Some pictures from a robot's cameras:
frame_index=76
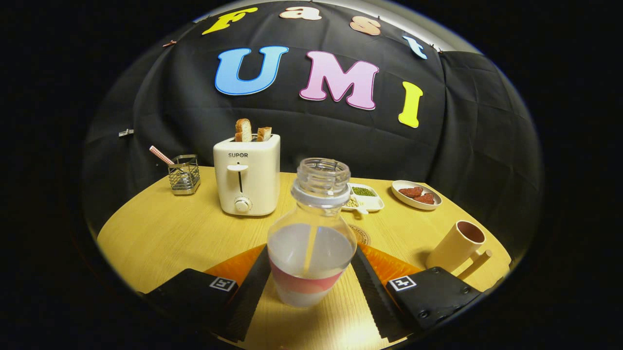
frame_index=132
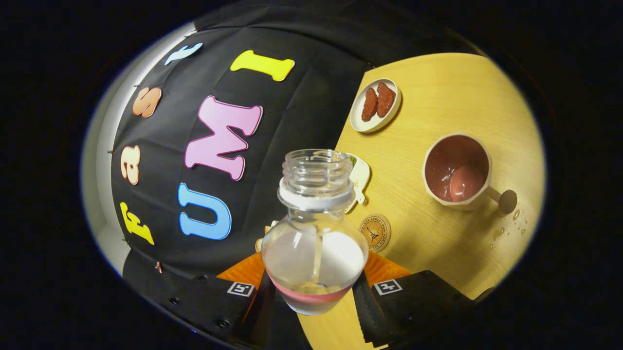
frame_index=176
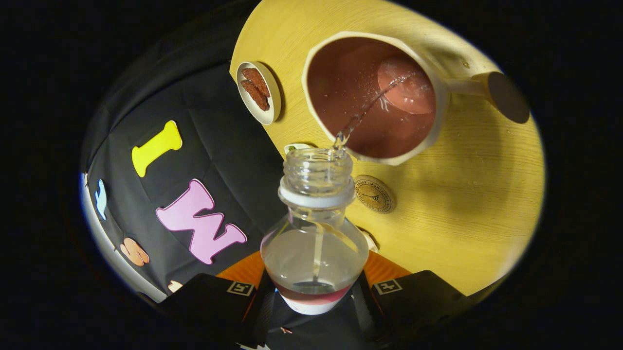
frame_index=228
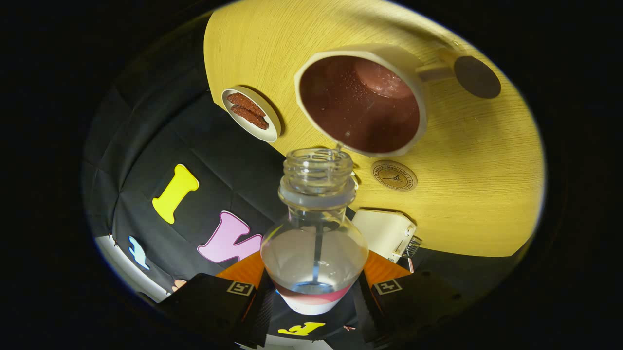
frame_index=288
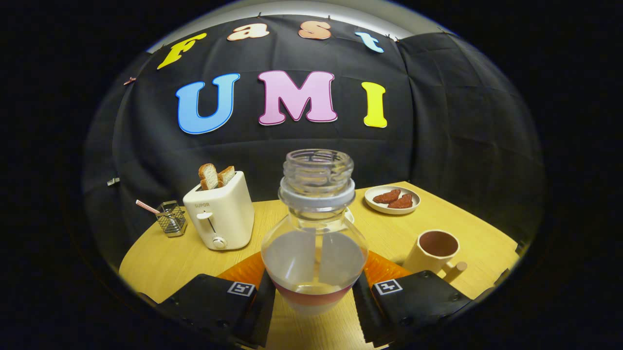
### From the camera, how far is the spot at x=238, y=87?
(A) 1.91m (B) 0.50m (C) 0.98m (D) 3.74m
B

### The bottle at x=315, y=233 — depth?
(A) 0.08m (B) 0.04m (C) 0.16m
A

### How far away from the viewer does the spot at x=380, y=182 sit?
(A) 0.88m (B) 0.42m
A

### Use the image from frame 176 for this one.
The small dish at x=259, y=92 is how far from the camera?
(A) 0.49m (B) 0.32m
B

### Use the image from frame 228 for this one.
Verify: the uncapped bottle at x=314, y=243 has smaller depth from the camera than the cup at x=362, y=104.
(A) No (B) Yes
B

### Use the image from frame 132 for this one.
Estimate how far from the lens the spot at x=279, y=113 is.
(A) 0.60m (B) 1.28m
A

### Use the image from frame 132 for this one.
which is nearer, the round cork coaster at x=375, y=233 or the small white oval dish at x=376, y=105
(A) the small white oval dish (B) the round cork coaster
B

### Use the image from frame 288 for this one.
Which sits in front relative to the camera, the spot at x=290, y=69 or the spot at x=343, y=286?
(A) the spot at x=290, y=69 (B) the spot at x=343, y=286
B

